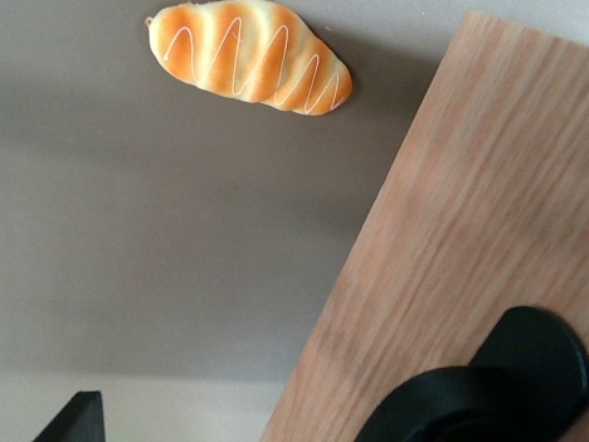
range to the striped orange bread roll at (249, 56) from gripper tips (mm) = 192
